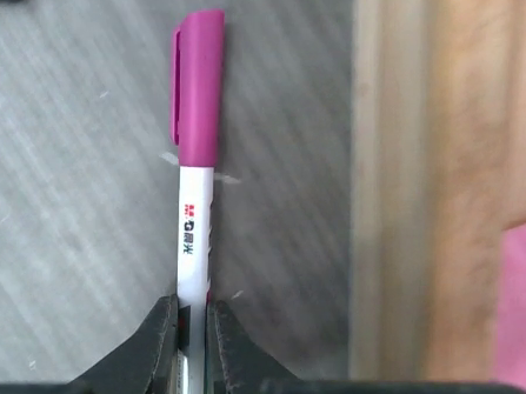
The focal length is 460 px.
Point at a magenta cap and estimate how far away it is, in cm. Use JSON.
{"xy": [199, 35], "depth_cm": 12.0}
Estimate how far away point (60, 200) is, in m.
0.145
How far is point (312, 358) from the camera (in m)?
0.155
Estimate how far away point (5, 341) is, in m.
0.156
